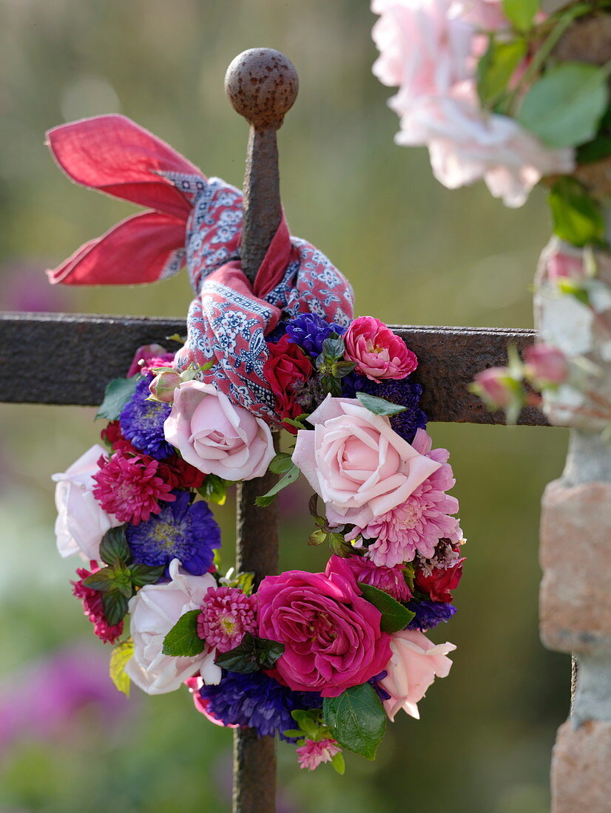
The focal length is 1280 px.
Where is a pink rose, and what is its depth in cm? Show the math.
Location: (358, 462)
Edge pixels: (309, 421), (405, 499)
Size in pixels = √((405 − 309)² + (499 − 421)²) = 124 px
Physical size ≈ 6.9 cm
Depth = focal length × physical size ÷ size in pixels = 1280 × 6.9 ÷ 124 = 71.2 cm
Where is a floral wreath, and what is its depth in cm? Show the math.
Location: (224, 442)
Edge pixels: (136, 125), (341, 769)
Size in pixels = √((341 − 136)² + (769 − 125)²) = 676 px
Physical size ≈ 40.2 cm
Depth = focal length × physical size ÷ size in pixels = 1280 × 40.2 ÷ 676 = 76.1 cm
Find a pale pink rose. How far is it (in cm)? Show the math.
Location: (478, 145)
Edge pixels: (390, 103), (570, 171)
Size in pixels = √((570 − 390)² + (171 − 103)²) = 192 px
Physical size ≈ 9.0 cm
Depth = focal length × physical size ÷ size in pixels = 1280 × 9.0 ÷ 192 = 60.0 cm
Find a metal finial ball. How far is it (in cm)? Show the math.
Location: (262, 86)
Edge pixels: (254, 48), (271, 128)
Size in pixels = √((271 − 254)² + (128 − 48)²) = 82 px
Physical size ≈ 4.9 cm
Depth = focal length × physical size ÷ size in pixels = 1280 × 4.9 ÷ 82 = 76.5 cm
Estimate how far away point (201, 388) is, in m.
0.731
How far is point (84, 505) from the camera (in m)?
0.794
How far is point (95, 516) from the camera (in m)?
0.794
